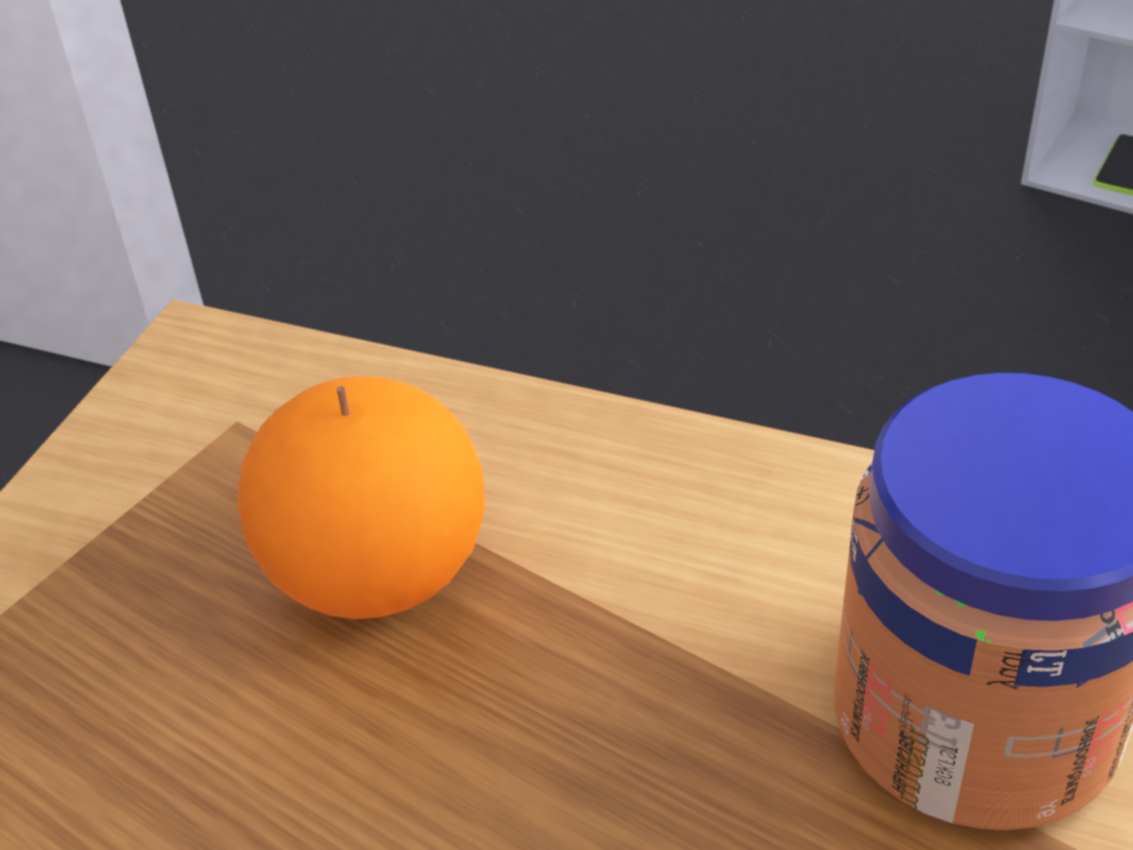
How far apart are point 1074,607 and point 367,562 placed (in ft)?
0.67

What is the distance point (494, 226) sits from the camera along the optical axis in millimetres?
2186

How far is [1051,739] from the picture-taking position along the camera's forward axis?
395mm

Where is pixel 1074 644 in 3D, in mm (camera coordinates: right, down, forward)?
(124, 53, 370)

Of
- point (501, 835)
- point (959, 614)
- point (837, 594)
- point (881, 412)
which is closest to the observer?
point (959, 614)

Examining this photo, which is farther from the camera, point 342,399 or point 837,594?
point 837,594

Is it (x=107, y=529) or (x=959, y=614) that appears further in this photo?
(x=107, y=529)

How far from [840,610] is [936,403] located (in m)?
0.11

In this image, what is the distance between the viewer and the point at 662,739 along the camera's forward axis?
45.9 centimetres

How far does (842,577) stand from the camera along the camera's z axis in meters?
0.50

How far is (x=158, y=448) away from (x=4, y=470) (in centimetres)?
140.6

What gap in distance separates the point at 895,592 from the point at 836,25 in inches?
91.30

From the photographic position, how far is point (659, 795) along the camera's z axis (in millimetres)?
445

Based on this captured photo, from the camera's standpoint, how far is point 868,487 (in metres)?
0.41

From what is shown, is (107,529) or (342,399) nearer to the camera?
(342,399)

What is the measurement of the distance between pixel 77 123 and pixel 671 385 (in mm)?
769

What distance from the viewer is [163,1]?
2748 mm

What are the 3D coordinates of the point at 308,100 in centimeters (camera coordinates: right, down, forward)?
(-41.9, -52.7, 246.9)

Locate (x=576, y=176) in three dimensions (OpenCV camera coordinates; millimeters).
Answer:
(15, -371, 2269)

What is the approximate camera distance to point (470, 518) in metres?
0.47

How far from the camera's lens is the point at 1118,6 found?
80.42 inches

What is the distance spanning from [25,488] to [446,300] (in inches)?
60.01

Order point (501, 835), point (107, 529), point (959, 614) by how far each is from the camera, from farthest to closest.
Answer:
point (107, 529) > point (501, 835) > point (959, 614)
